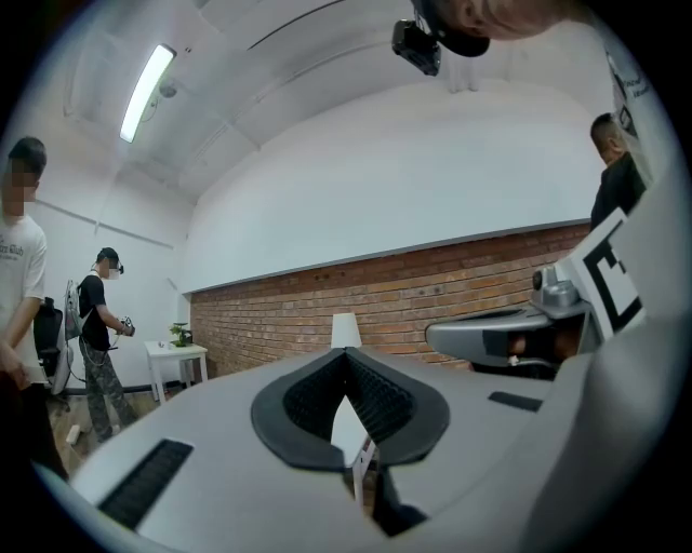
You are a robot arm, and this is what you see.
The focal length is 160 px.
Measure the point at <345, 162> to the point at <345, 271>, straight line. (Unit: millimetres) 756 millimetres
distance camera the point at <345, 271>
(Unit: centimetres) 102.3 centimetres
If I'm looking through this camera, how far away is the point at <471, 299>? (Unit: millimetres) 720 millimetres
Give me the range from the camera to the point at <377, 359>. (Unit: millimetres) 91 millimetres
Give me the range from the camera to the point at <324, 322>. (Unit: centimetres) 101.3 centimetres
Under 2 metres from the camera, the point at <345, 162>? Yes
